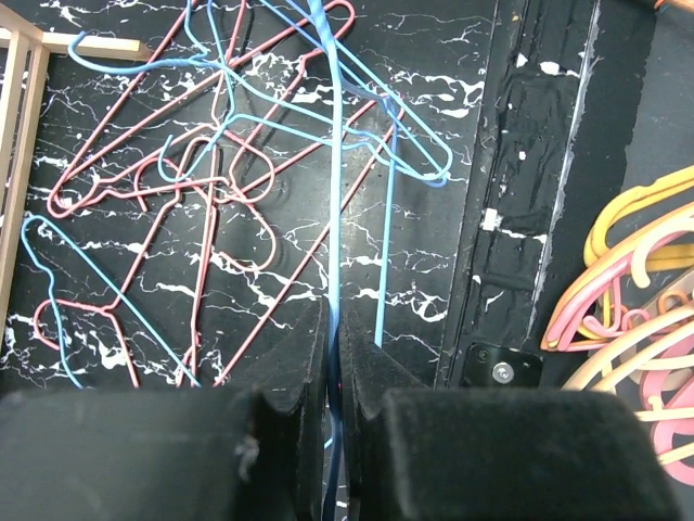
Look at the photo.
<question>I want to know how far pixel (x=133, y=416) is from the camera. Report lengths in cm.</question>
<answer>About 3.2 centimeters</answer>
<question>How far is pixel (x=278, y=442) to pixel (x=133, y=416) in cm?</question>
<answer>About 1.8 centimeters</answer>
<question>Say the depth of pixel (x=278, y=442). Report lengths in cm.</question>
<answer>About 4.6 centimeters</answer>
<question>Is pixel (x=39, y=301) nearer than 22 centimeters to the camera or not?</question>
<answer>No</answer>
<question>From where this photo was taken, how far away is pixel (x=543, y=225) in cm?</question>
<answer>About 41.2 centimeters</answer>
